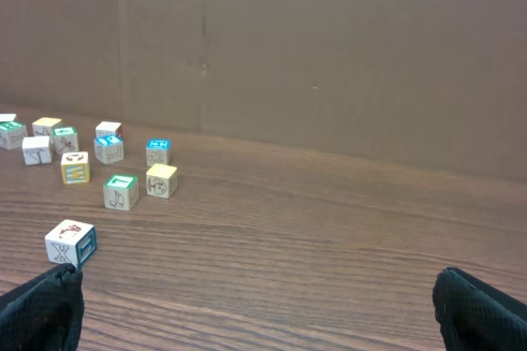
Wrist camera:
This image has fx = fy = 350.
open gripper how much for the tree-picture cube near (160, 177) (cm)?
3.7 centimetres
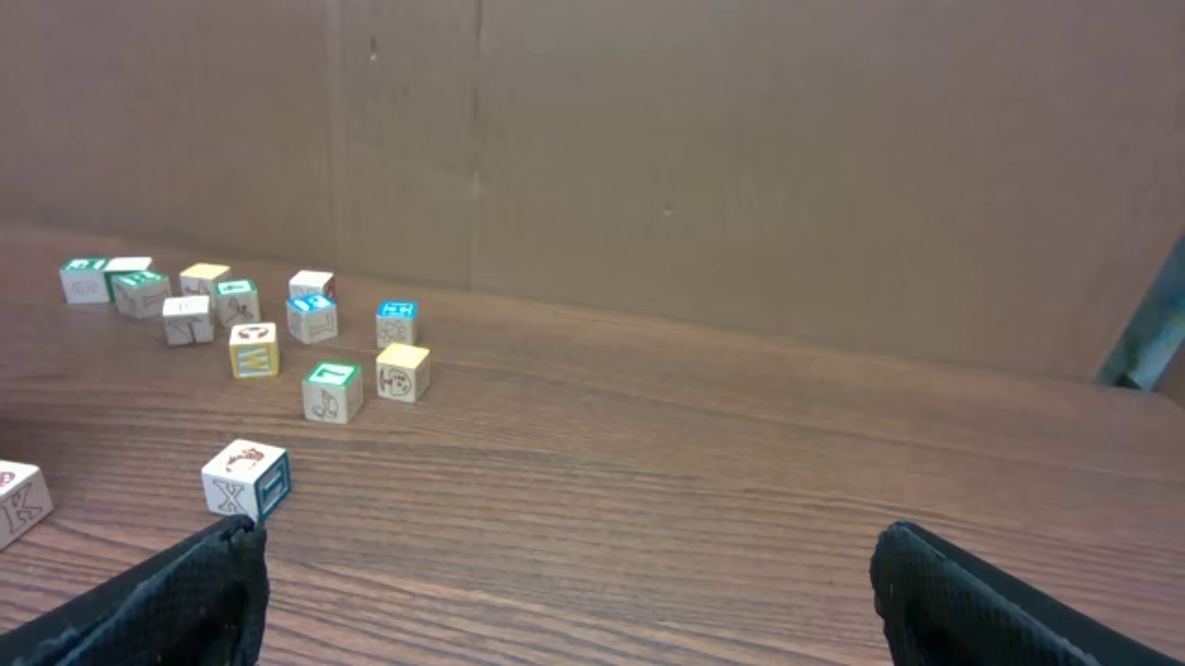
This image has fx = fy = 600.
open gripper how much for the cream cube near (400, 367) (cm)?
3.7 centimetres
